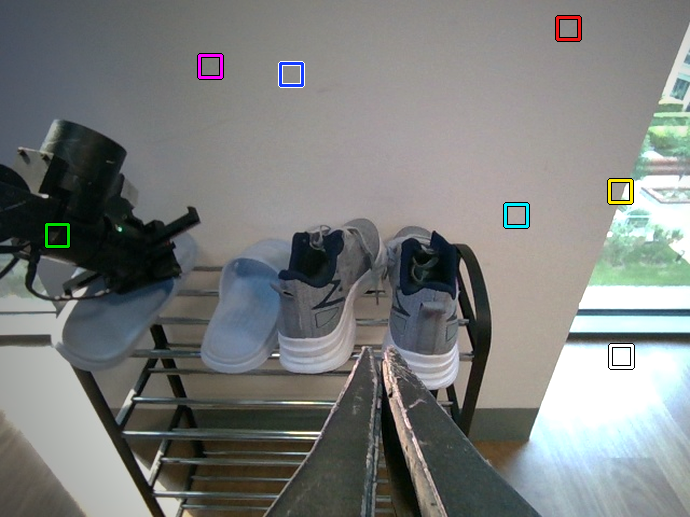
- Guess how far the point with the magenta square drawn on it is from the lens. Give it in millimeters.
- Looks like 518mm.
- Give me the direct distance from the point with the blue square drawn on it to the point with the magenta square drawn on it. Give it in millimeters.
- Around 100mm, point to point.
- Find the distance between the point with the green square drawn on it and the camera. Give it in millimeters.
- That's 370mm.
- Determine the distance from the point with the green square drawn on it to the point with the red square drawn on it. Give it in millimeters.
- ~565mm
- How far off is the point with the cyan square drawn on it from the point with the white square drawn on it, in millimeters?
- Estimated: 874mm.
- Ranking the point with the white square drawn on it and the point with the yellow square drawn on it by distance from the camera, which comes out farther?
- That would be the point with the white square drawn on it.
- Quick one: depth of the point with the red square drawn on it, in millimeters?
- It's roughly 477mm from the lens.
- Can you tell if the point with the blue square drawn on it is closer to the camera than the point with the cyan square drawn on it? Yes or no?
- Yes
